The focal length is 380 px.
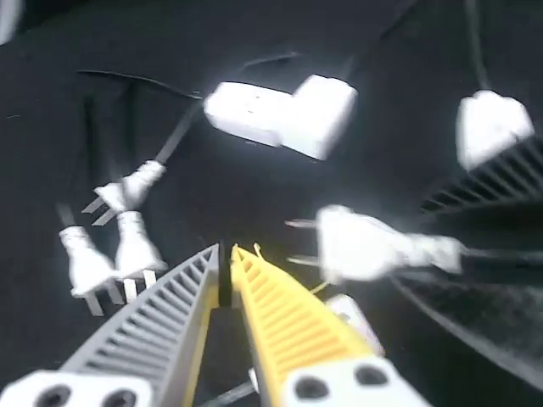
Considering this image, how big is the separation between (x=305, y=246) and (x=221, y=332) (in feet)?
0.205

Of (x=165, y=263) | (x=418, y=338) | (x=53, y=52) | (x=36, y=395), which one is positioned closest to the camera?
(x=36, y=395)

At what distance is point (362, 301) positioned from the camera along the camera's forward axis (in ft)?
0.621

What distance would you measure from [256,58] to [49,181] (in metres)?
0.173

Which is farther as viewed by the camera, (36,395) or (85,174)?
(85,174)

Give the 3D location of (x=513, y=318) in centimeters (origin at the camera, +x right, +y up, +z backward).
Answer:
(5.3, -2.5, -8.1)

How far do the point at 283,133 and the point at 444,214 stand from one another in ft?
0.440

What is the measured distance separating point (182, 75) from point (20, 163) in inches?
5.26

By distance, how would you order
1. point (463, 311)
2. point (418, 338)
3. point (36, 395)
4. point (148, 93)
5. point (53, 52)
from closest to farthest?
point (36, 395)
point (463, 311)
point (418, 338)
point (148, 93)
point (53, 52)

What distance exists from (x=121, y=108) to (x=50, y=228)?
10.3cm

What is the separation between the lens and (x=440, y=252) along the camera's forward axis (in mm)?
113

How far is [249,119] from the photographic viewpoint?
237 millimetres

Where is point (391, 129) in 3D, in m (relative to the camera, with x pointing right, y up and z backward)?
(0.080, 0.042, -0.239)

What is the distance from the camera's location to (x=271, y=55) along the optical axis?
293mm

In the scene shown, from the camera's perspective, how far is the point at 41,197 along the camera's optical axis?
259 mm

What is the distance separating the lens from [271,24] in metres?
0.312

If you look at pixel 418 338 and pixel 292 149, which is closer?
pixel 418 338

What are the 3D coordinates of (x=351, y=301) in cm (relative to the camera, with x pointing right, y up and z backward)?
(4.0, -4.7, -17.4)

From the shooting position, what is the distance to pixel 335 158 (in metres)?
0.235

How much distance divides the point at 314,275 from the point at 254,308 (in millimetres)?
110

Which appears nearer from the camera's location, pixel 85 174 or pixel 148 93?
pixel 85 174

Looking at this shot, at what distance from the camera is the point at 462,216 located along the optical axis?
0.105 m

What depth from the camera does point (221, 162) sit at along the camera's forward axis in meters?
0.250
